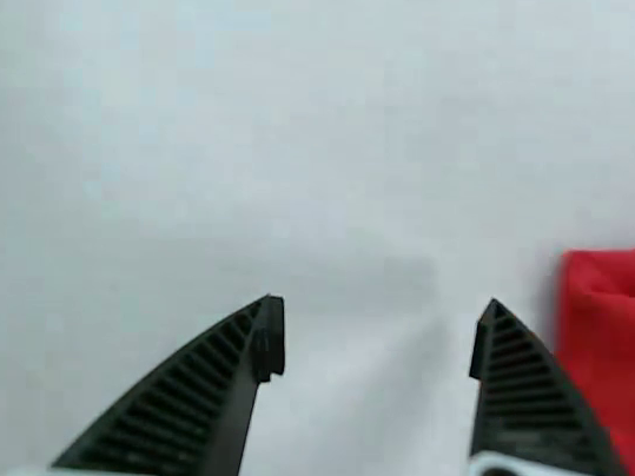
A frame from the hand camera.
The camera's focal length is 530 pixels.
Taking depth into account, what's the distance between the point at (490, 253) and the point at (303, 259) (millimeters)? I'd say 49 millimeters.
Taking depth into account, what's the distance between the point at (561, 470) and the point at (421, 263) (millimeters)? I'd say 70 millimeters.
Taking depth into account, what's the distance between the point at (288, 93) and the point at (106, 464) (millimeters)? I'd say 94 millimeters.
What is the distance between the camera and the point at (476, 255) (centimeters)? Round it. Its depth is about 14 centimeters.
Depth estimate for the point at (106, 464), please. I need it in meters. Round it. It's roughly 0.08 meters from the lens.
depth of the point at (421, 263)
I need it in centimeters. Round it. It's roughly 14 centimeters from the lens.
